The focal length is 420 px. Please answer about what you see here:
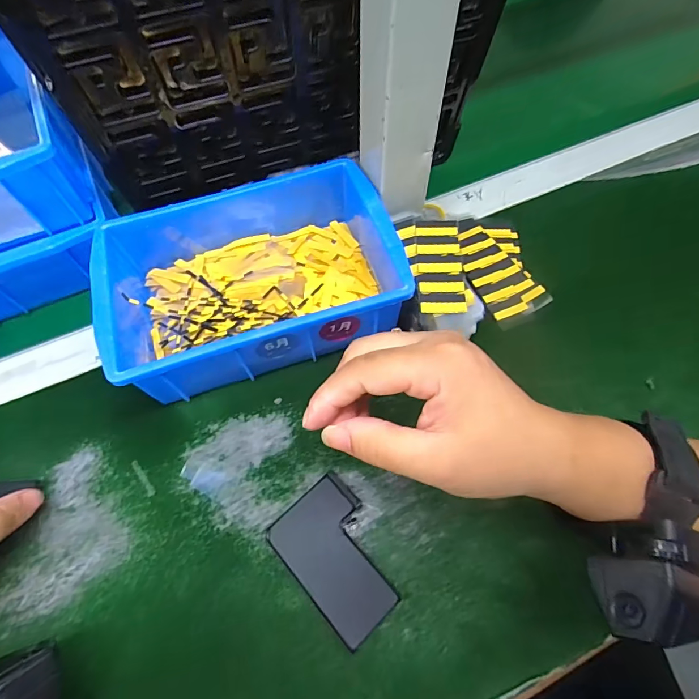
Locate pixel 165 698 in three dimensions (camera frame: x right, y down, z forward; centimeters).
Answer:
(-9.5, 18.1, 21.7)

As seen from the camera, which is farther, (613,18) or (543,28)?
(543,28)

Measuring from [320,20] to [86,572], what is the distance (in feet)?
1.196

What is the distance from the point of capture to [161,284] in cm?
33.2

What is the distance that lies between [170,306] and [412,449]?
22.4 cm

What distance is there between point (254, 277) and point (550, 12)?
4.766ft

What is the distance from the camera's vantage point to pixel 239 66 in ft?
0.881

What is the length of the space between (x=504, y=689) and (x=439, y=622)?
4.1 cm

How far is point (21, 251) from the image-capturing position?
298 millimetres

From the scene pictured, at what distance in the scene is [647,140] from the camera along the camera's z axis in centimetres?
42.7

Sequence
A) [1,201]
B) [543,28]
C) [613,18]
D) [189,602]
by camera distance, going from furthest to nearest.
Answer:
[543,28] > [613,18] > [1,201] > [189,602]

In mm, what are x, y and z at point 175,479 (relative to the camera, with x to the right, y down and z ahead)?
(-113, 85, 273)

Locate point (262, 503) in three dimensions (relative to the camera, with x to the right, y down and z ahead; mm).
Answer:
(-55, 98, 264)

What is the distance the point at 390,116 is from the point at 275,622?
30.2 centimetres

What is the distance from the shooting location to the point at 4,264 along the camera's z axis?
0.301 metres

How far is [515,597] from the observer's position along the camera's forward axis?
0.231 metres

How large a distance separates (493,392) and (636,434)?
8.1 cm

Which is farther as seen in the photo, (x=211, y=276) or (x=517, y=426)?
(x=211, y=276)

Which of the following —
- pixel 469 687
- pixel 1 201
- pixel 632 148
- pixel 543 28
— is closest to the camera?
pixel 469 687

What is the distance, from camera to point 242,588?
0.241m

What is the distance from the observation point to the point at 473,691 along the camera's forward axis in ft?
0.703

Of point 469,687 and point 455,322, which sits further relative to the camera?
point 455,322

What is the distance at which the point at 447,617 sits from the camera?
0.757ft
